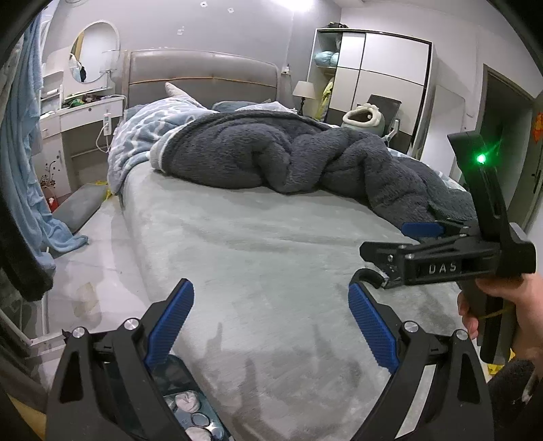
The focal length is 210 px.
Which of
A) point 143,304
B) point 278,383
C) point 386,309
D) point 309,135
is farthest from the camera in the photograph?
point 143,304

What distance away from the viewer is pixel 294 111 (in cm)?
202.0

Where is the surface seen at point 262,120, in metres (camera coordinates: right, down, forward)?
(-0.018, -0.269, 0.490)

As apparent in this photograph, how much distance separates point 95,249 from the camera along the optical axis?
740 mm

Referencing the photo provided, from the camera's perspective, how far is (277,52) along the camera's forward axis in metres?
1.72

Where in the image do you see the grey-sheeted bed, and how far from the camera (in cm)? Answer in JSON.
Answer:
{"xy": [258, 258], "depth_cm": 27.4}

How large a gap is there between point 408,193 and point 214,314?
446mm

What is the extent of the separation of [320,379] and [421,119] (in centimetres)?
226.1

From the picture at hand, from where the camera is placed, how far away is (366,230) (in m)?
0.37

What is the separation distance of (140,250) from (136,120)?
0.75 metres

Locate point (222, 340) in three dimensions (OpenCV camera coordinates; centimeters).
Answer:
(-4.8, 11.8, 18.6)

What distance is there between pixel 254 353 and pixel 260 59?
235.5 centimetres

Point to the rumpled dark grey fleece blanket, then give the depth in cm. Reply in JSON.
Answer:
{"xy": [278, 159], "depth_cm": 41.7}

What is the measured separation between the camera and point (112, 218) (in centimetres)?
94.5

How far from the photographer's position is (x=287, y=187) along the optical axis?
0.44 m

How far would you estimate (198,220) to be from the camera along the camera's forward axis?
1.068ft

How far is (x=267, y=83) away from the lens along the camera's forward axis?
175.4 cm

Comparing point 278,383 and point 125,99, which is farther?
point 125,99

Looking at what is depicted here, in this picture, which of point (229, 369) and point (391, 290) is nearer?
point (229, 369)
